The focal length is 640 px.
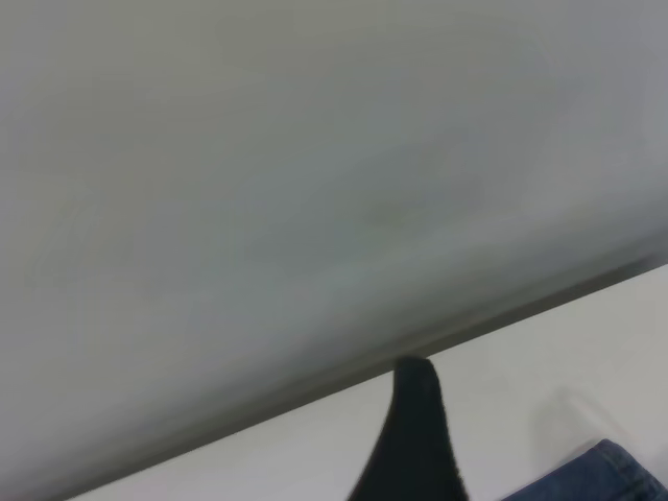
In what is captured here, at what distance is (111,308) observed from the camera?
39.1 cm

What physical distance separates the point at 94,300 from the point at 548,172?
33.2 centimetres

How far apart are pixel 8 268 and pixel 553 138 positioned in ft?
1.18

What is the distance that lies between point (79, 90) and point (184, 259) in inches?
4.98

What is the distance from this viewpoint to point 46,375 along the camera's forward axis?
16.15 inches

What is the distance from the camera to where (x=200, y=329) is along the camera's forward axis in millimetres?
440

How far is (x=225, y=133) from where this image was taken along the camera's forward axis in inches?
13.20

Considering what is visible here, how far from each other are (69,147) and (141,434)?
26.6 cm

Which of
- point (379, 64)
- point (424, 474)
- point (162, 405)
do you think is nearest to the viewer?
point (424, 474)

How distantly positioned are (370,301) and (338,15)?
0.24 m

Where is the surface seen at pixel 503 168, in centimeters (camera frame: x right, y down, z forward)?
(11.6, -6.4, 45.7)

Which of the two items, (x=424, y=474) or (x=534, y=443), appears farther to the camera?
(x=534, y=443)

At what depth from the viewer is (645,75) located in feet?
1.49

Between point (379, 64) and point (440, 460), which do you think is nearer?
point (440, 460)

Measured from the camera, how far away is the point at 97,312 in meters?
0.39

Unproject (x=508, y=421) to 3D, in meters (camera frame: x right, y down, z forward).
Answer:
(0.115, 0.112, 0.441)

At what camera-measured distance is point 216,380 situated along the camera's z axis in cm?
48.8

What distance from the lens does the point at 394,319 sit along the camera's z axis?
0.54 metres

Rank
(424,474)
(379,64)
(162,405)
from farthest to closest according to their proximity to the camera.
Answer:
(162,405)
(379,64)
(424,474)

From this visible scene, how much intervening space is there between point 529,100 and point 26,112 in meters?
0.30

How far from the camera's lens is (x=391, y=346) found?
22.29 inches

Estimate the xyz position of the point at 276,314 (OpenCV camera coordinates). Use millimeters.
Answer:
(-47, 41, 464)
